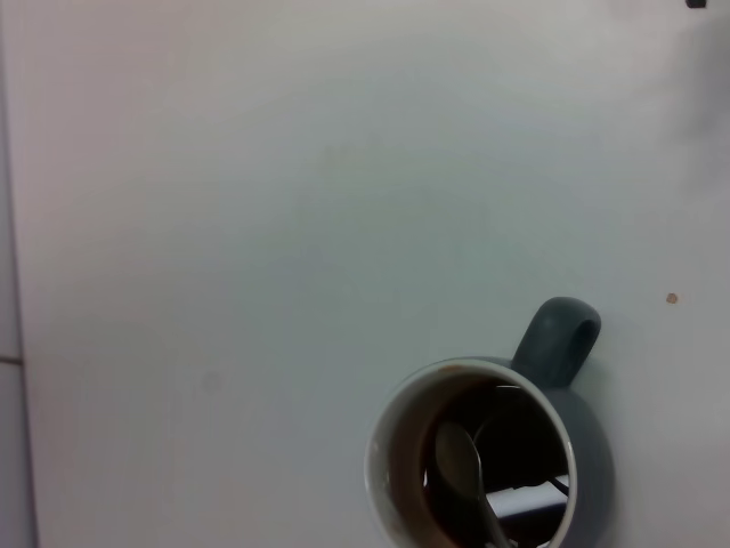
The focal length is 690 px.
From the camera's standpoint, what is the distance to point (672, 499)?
29.8cm

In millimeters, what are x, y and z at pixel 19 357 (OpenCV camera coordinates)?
(-228, 55, 475)

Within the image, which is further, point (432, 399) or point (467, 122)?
point (467, 122)

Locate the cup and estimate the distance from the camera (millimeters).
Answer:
(491, 462), 318 millimeters

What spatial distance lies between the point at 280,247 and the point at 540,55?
0.177 m

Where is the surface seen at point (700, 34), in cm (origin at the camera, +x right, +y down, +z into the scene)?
(16.5, -11.6, 33.7)

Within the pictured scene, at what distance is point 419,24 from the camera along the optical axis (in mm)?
404

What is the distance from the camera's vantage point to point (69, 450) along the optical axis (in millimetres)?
438

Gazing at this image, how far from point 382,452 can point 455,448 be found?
1.96 inches

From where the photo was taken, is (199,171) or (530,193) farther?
(199,171)

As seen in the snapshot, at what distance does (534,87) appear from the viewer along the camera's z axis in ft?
1.201

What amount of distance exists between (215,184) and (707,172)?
0.277 m

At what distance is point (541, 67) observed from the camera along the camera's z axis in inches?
14.45

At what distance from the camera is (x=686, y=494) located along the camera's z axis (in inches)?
11.66

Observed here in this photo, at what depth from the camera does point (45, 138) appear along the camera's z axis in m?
0.514

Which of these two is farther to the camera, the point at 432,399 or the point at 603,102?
the point at 603,102

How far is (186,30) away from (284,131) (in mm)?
121

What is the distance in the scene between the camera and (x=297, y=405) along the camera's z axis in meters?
0.380
